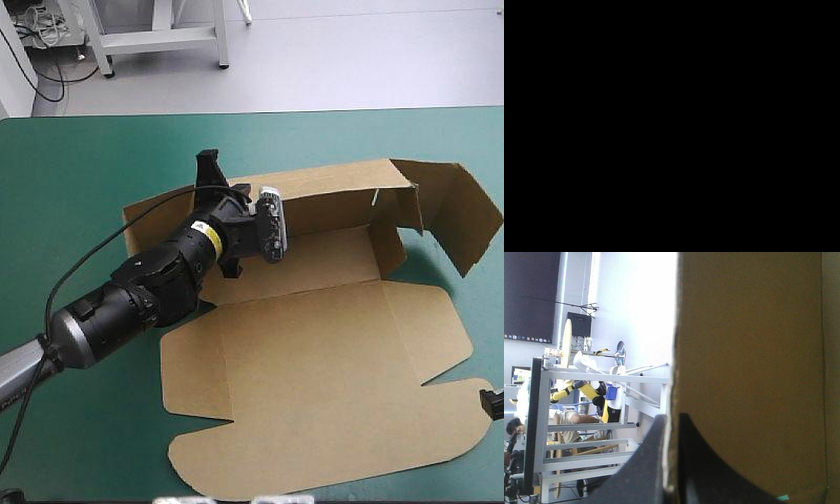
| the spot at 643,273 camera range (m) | 2.98 |
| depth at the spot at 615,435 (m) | 3.53 |
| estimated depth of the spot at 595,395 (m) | 4.35 |
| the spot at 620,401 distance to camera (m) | 2.40 |
